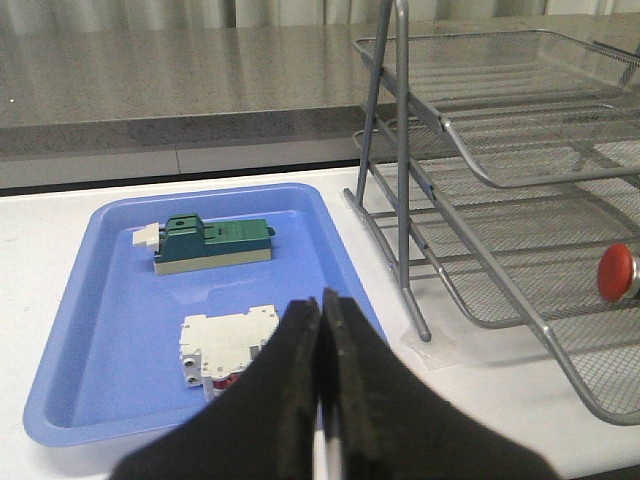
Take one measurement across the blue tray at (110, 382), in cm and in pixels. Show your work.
Actual size ≈ 29.0 cm
Edge pixels: (42, 358), (335, 230)
Apparent size = √((335 − 42)² + (358 − 230)²) = 320 px
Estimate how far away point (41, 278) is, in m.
0.514
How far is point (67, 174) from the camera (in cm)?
67.2
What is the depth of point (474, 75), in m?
0.577
